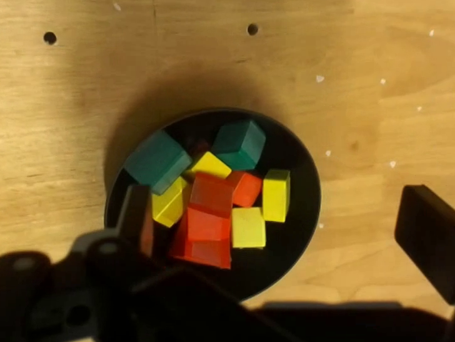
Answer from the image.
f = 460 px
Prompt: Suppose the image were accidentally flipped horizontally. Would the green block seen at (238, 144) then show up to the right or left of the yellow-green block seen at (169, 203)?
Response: Left

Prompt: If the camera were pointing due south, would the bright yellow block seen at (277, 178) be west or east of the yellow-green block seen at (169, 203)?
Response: West

